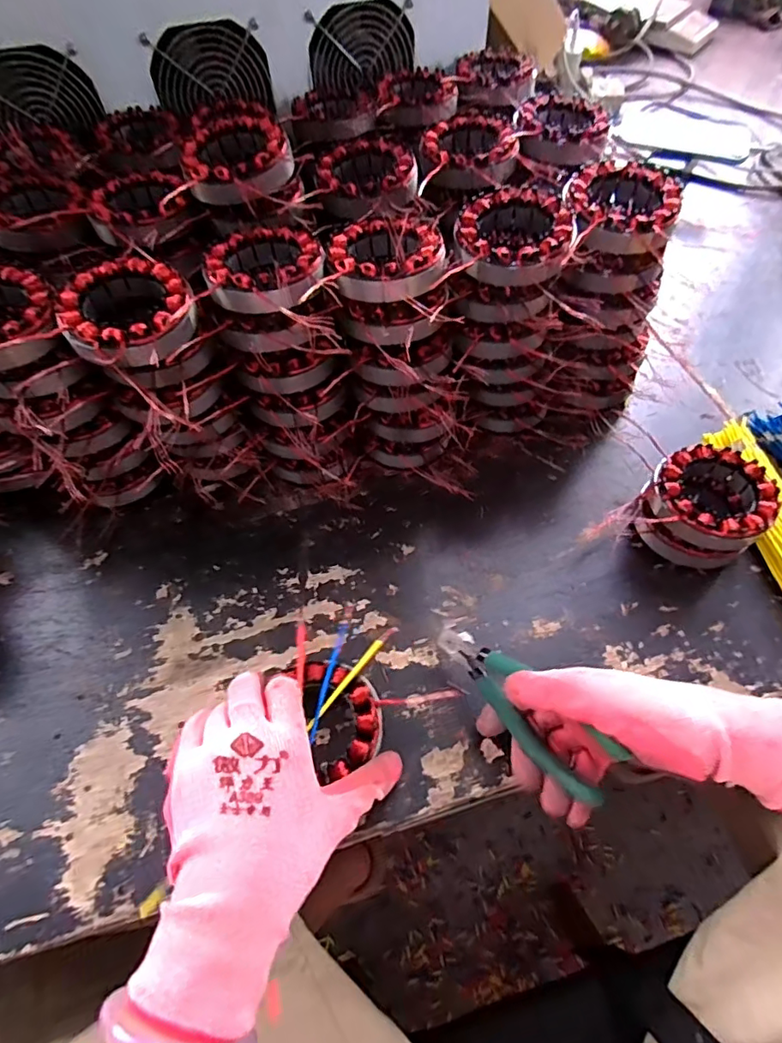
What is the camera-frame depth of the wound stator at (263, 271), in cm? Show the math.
Edge pixels: (202, 271), (323, 271)
Physical span across the view: about 8.8 cm
Span in pixels = 323 - 202 = 121 px
Focal length: about 520 px
Depth = focal length * physical span / span in pixels = 520 * 8.8 / 121 = 37.8 cm
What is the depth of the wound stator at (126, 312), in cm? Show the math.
Edge pixels: (56, 312), (196, 312)
Physical span across the view: about 9.9 cm
Span in pixels = 196 - 56 = 140 px
Depth = focal length * physical span / span in pixels = 520 * 9.9 / 140 = 36.8 cm
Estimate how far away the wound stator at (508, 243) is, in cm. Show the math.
Edge pixels: (453, 235), (577, 235)
Physical span across the view: about 9.4 cm
Span in pixels = 577 - 453 = 124 px
Depth = focal length * physical span / span in pixels = 520 * 9.4 / 124 = 39.4 cm
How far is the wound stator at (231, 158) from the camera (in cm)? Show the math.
Edge pixels: (182, 159), (293, 159)
Physical span across the view: about 8.9 cm
Span in pixels = 293 - 182 = 111 px
Depth = focal length * physical span / span in pixels = 520 * 8.9 / 111 = 41.7 cm
